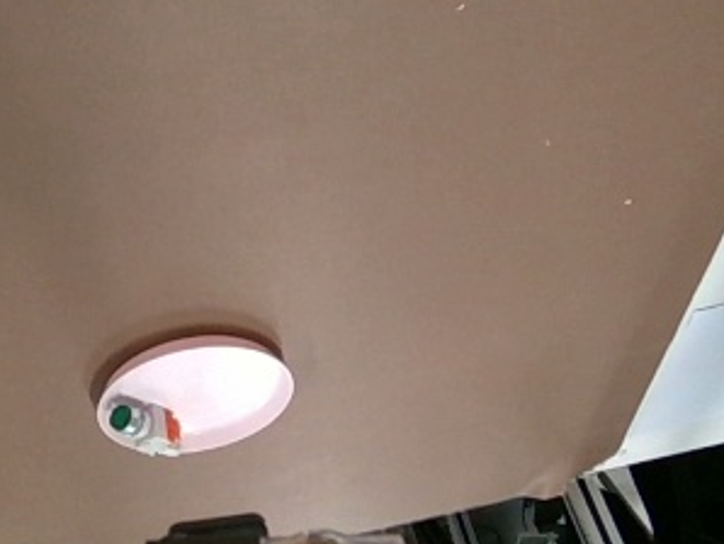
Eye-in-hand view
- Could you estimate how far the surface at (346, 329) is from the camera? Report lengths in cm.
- around 86.2 cm
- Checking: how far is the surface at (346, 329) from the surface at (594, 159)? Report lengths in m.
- around 0.261 m
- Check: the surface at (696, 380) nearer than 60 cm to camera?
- nope
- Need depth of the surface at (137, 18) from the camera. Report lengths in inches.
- around 21.4 in
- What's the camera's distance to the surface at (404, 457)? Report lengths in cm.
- around 110.6 cm
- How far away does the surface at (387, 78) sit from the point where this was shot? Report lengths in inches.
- around 25.0 in
